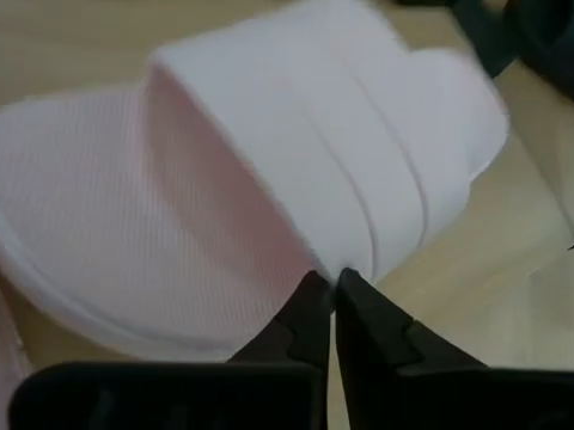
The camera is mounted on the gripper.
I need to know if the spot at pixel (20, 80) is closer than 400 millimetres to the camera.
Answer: yes
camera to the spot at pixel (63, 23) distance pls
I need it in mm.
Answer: about 217 millimetres
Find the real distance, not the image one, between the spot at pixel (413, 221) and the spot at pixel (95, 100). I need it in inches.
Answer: about 5.7 inches
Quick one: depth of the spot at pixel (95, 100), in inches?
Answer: about 6.8 inches
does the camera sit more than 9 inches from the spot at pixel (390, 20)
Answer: yes
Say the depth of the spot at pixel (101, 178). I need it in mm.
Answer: about 156 millimetres
